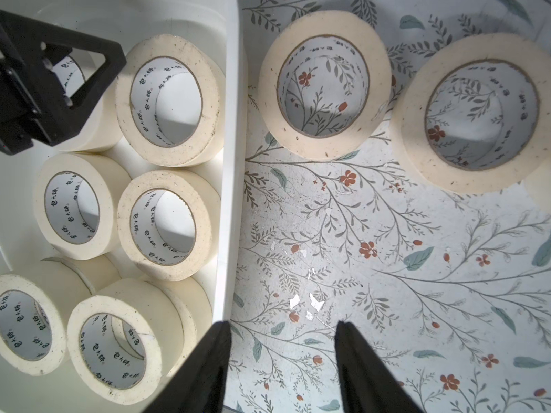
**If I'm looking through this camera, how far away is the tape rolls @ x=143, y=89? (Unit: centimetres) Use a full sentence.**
The range from the camera to the tape rolls @ x=143, y=89 is 25.0 cm.

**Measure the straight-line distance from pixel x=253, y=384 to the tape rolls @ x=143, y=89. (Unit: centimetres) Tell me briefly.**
Straight-line distance, pixel x=253, y=384 to the tape rolls @ x=143, y=89: 35.4 cm.

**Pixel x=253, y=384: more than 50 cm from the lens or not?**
No

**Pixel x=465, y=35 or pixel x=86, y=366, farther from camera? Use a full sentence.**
For pixel x=465, y=35 versus pixel x=86, y=366, the deeper object is pixel x=86, y=366.

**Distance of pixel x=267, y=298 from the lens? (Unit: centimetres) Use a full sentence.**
Relative to the camera, pixel x=267, y=298 sits at a depth of 28.3 cm.

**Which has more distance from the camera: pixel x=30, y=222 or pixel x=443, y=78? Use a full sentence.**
Of the pair pixel x=443, y=78 and pixel x=30, y=222, the one farther out is pixel x=30, y=222.

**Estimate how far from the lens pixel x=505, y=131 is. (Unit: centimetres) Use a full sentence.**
The distance between the camera and pixel x=505, y=131 comes out to 19.8 cm.

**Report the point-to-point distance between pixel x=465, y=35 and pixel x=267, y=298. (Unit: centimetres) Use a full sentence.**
The distance of pixel x=465, y=35 from pixel x=267, y=298 is about 31.9 cm.

